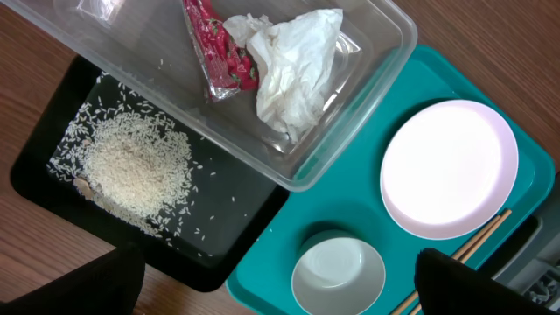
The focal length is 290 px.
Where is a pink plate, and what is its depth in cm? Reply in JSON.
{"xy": [450, 164], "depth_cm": 38.3}
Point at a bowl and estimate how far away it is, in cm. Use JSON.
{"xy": [339, 270], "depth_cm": 40.7}
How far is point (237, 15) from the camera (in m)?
0.296
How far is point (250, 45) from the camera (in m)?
0.286
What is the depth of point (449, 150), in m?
0.378
